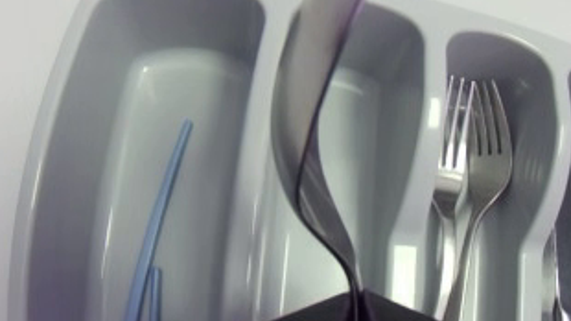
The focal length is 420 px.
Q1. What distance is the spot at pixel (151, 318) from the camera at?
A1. Close to 17.3 centimeters.

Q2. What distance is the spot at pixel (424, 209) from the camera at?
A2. Close to 16.2 centimeters.

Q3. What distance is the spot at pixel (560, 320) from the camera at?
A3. Close to 17.5 centimeters.

